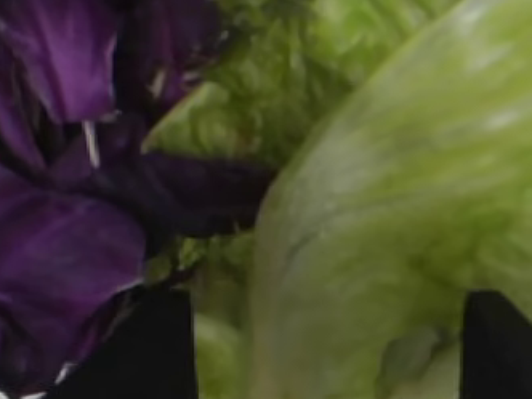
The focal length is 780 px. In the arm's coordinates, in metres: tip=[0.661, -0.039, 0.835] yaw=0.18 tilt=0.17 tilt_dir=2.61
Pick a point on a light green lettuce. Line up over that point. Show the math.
Light green lettuce: pixel (454, 193)
Going straight down, the gripper lands at: (337, 315)
Gap right in the image ≈ 0.017 m
Gap up in the image ≈ 0.023 m
Image right, in the arm's axes = (cos(yaw), sin(yaw)) = (cos(0.18), sin(0.18)) = (0.984, 0.179)
Image up, in the arm's axes = (-sin(yaw), cos(yaw)) = (-0.179, 0.984)
Move = gap right × image right + gap up × image up = 0.017 × (0.984, 0.179) + 0.023 × (-0.179, 0.984) = (0.013, 0.026) m
Target = tip + move = (0.661, -0.039) + (0.013, 0.026) = (0.674, -0.013) m
Distance to move = √(0.013² + 0.026²) = 0.029 m
Lined up before the move (within 0.02 m)? 0.029 ≥ 0.02, so no
